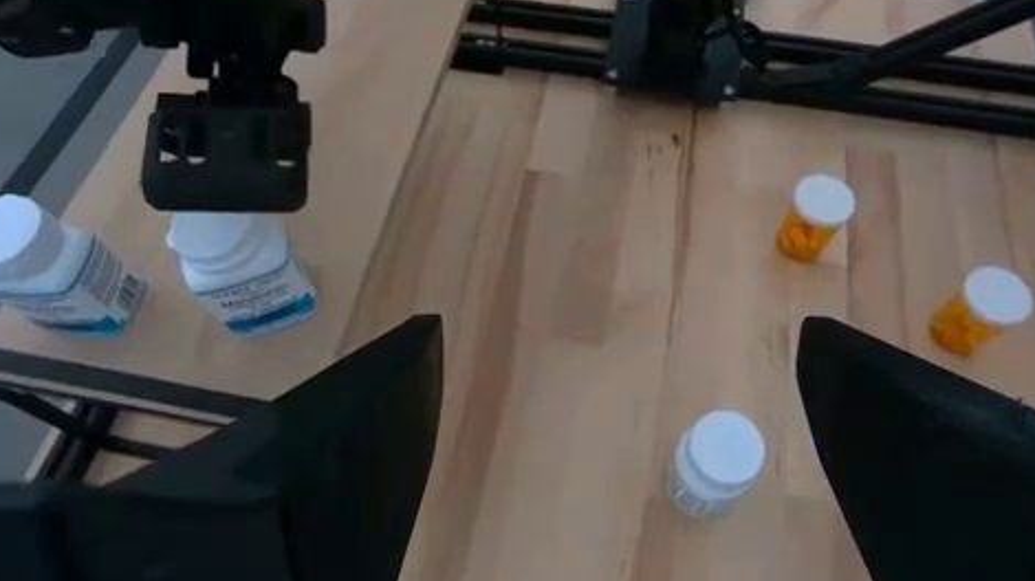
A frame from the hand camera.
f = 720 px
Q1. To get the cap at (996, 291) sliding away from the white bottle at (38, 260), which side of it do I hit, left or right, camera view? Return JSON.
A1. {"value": "left"}

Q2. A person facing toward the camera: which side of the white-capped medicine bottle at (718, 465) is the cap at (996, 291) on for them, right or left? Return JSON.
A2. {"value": "left"}

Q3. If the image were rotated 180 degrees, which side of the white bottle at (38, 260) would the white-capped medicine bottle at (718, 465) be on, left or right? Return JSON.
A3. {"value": "left"}

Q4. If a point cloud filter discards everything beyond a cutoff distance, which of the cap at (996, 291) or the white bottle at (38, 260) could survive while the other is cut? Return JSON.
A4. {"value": "the white bottle"}

